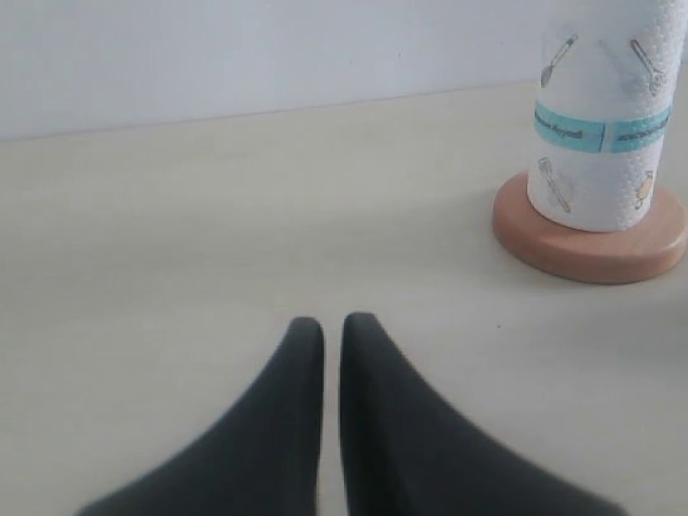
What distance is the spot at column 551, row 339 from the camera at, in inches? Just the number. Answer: 14.5
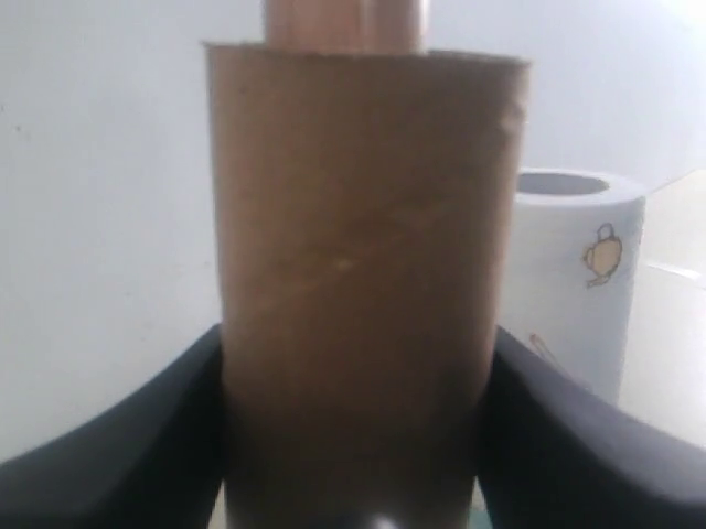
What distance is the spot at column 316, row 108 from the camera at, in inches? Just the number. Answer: 2.8
